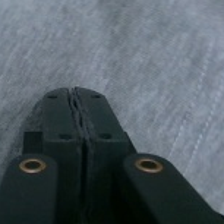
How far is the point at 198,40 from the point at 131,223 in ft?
0.25

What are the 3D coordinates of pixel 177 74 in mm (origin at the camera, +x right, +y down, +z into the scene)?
(21, -13, 112)

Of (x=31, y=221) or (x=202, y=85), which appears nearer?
(x=31, y=221)

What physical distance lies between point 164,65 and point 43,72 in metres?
0.04

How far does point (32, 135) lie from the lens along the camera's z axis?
0.285 feet

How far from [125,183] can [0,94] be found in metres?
0.05

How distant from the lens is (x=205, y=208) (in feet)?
0.20

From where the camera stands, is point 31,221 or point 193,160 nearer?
point 31,221

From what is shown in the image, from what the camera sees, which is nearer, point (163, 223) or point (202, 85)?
point (163, 223)

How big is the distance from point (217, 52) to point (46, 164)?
79 millimetres

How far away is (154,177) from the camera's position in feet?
0.22

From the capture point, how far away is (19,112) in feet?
0.31

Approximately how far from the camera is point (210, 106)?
111mm

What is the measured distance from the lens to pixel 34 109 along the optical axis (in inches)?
3.82

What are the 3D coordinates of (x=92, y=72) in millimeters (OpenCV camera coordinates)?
(-7, -13, 107)

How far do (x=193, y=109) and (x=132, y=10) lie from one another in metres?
0.04

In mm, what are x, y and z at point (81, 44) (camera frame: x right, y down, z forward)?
(-11, -23, 110)

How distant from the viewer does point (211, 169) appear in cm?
10.5

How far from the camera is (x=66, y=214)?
0.250ft

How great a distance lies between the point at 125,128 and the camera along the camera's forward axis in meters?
0.10
